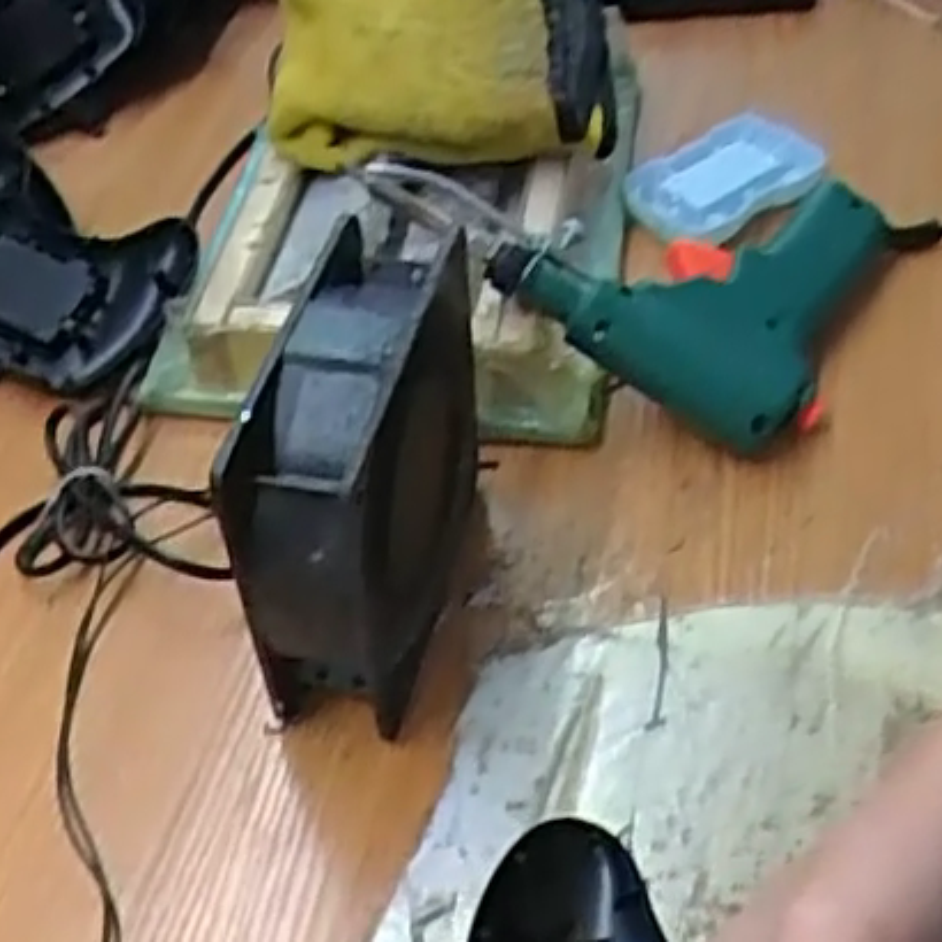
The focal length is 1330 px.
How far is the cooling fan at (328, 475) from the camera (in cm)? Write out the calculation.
Edges: (382, 256), (287, 721)
Physical size ≈ 14.8 cm
Apparent size = sqrt((382 - 287)^2 + (721 - 256)^2) = 475 px
Depth = focal length * physical size / apparent size = 1330 * 14.8 / 475 = 41.4 cm
